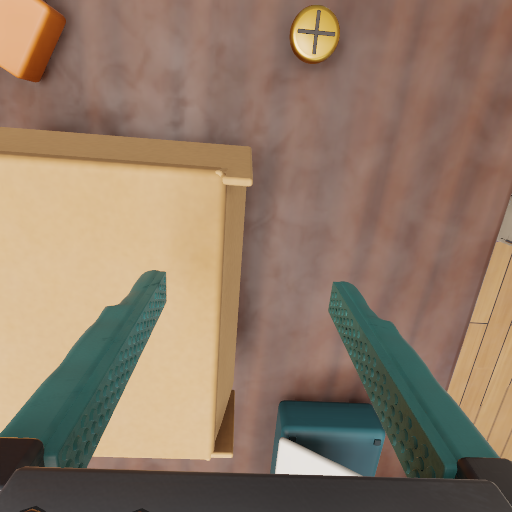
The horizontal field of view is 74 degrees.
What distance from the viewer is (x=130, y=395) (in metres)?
0.236

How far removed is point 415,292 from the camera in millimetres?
376

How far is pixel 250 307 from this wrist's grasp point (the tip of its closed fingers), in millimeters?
212

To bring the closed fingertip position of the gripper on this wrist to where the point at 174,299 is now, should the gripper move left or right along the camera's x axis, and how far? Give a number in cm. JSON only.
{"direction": "left", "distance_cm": 4.8}

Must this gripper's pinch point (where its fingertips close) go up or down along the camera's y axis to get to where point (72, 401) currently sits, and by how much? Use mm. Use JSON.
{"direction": "down", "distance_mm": 17}

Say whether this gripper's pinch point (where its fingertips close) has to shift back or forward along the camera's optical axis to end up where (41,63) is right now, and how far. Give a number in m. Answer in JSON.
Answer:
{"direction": "forward", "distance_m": 0.113}

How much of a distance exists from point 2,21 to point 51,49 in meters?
0.034

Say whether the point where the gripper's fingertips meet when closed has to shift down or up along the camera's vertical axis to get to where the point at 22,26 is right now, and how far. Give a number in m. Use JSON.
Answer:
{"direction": "up", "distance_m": 0.192}

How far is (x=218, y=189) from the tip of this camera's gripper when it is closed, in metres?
0.063

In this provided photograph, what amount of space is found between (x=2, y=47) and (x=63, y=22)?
0.168 feet

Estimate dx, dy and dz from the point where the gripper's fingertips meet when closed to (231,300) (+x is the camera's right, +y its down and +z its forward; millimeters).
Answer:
(-16, 18, 103)

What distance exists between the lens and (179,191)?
0.624ft

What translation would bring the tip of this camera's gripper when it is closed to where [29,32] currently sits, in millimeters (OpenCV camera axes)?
(-170, -188, 90)

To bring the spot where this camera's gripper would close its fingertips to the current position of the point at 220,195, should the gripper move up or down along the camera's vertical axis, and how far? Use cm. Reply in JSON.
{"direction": "up", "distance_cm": 5.2}

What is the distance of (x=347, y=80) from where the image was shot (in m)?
0.303

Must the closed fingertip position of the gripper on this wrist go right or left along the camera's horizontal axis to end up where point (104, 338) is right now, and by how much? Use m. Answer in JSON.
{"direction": "left", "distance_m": 0.044}

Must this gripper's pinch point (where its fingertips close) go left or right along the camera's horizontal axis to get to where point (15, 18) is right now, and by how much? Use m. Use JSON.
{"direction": "left", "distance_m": 0.178}

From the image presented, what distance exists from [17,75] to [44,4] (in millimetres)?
57

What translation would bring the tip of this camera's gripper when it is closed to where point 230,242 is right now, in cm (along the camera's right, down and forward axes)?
(-1.5, -2.7, 6.9)

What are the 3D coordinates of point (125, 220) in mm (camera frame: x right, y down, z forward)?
(-75, -21, 195)
